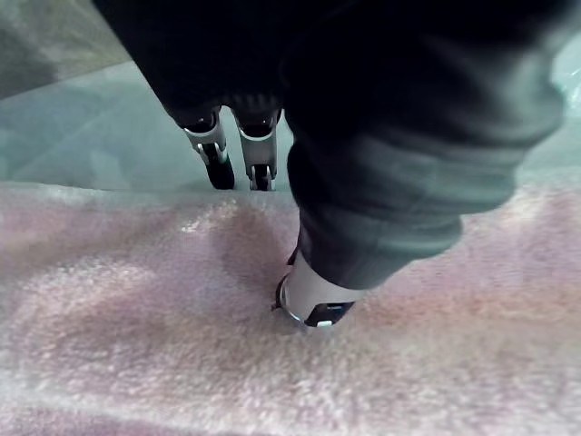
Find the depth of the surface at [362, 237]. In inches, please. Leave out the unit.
2.6
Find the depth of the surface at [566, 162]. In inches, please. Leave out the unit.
5.1
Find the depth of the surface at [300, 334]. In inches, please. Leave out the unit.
3.9
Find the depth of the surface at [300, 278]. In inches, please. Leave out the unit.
3.3
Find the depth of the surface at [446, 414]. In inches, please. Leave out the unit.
3.7
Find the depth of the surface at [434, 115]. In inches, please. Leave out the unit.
1.9
